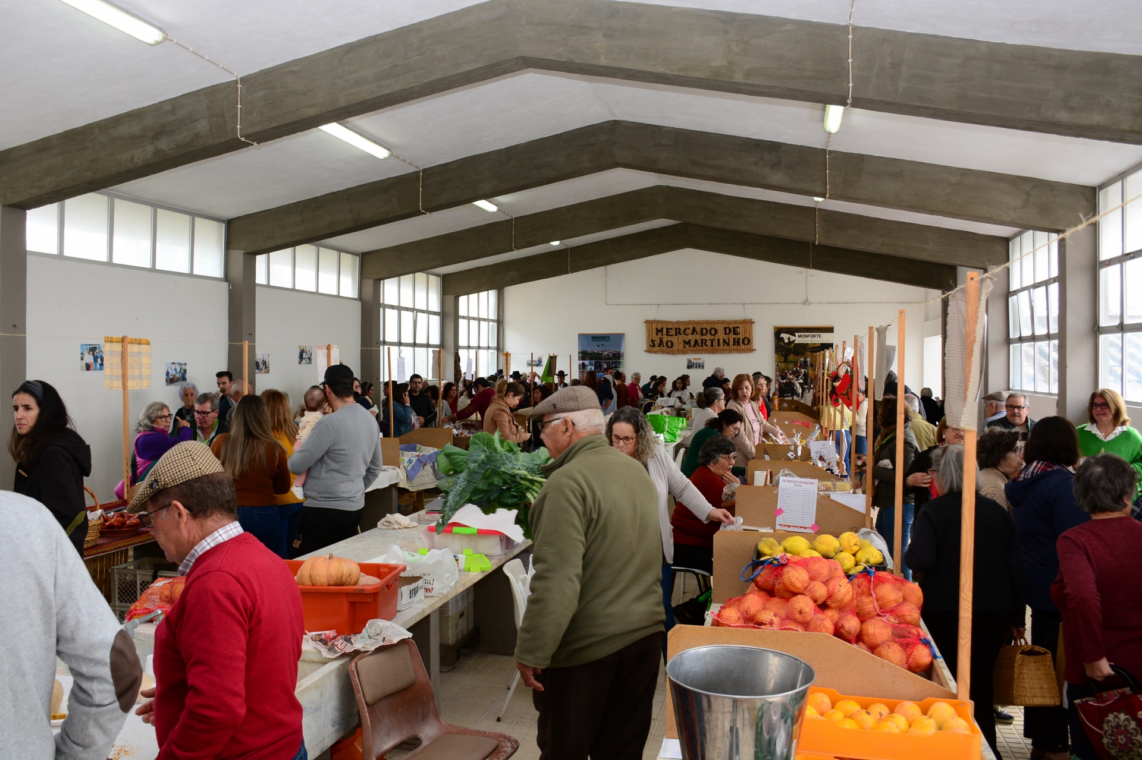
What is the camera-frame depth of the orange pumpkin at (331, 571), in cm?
272.5
